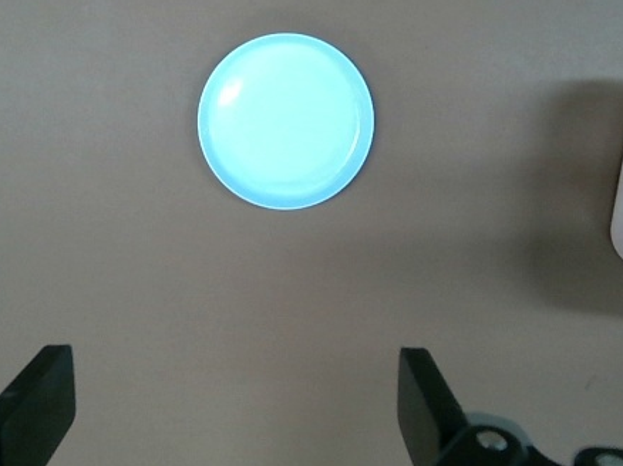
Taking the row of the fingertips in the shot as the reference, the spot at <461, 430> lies below it.
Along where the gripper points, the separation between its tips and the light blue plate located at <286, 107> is 0.44m.
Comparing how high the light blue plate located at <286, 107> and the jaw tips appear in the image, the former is higher.
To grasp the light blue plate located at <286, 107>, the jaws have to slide right.
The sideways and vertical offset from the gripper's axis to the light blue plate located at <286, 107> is 0.03m right and 0.09m up.
